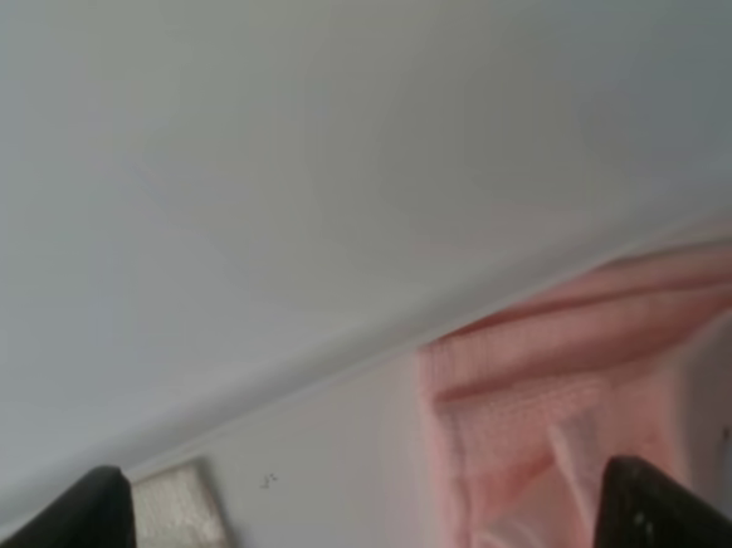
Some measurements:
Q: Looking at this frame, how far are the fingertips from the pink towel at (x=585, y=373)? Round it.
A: roughly 12 cm
